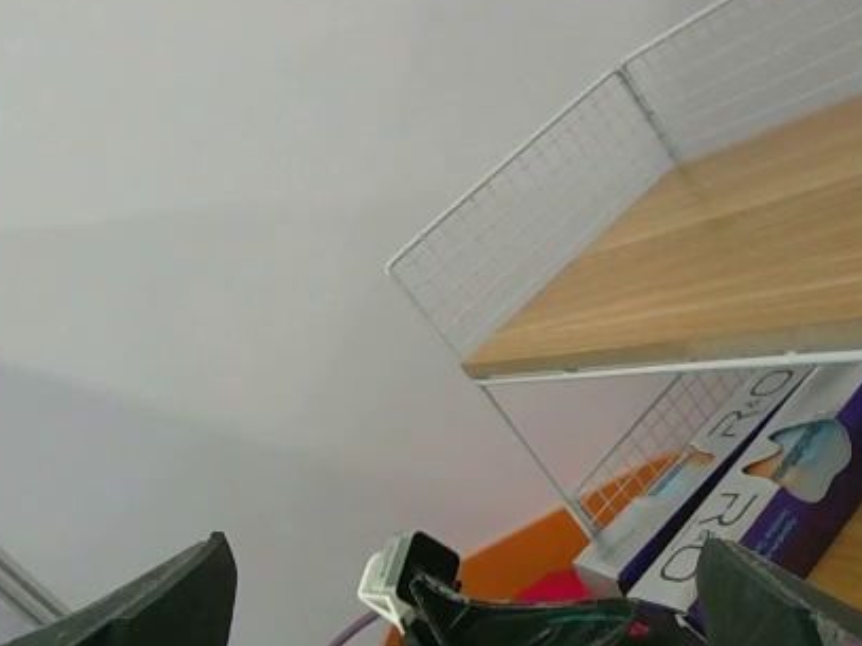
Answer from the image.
Question: Suppose you drive the end effector forward by 25 cm. Would you still come up short of the box at (805,475)? (Y/N)
Answer: N

Question: How big is the sideways gap from the hand to the box at (805,475), and which way? Tell me briefly.
Answer: It's 16.6 cm to the right.

